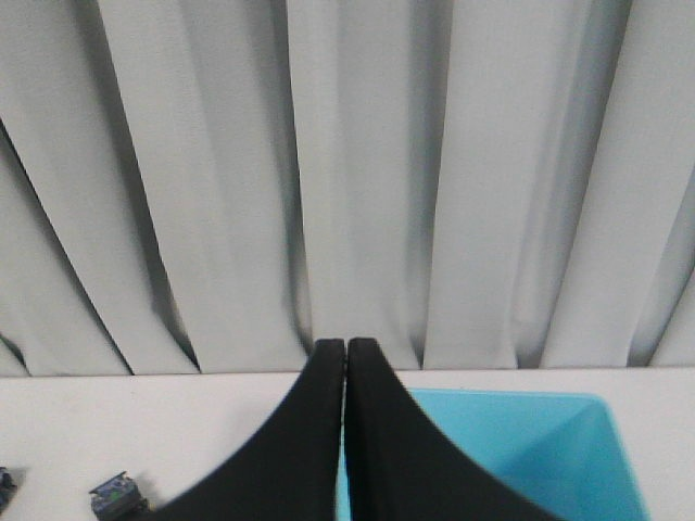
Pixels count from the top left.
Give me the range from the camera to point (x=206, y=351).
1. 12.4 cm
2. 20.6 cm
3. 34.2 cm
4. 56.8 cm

4.

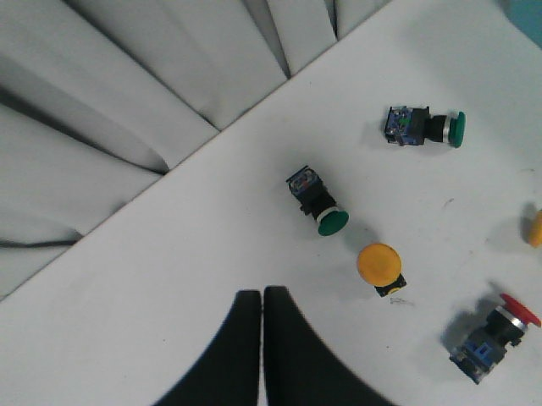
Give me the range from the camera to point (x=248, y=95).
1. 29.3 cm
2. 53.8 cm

2.

